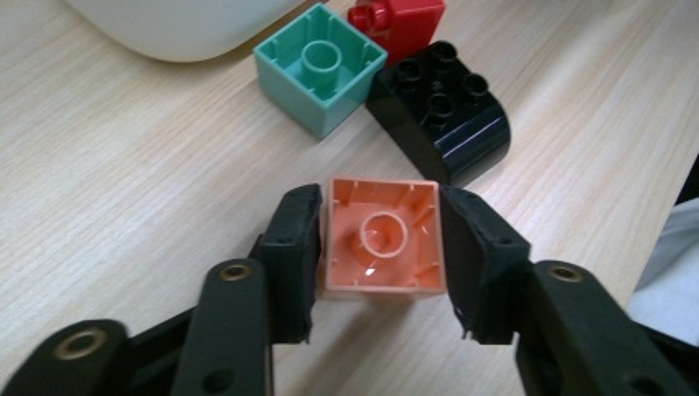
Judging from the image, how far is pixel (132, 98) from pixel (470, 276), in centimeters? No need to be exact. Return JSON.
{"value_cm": 13}
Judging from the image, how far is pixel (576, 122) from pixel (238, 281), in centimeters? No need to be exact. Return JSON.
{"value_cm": 15}
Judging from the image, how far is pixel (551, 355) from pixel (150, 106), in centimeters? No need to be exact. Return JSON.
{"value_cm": 14}
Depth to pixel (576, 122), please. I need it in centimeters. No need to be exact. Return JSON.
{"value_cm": 15}
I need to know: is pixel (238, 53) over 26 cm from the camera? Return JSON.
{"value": false}
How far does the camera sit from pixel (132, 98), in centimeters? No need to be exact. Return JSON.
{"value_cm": 13}
